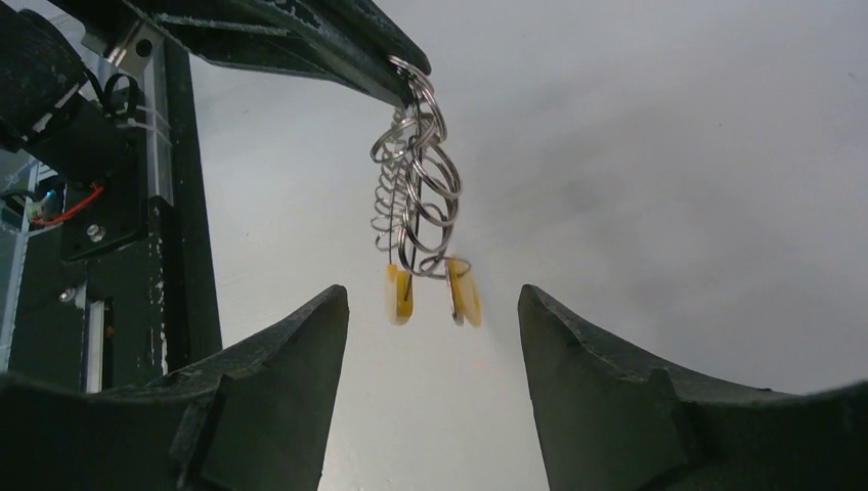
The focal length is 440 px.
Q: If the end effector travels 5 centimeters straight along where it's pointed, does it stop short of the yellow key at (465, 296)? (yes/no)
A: yes
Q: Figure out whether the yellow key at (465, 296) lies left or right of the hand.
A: right
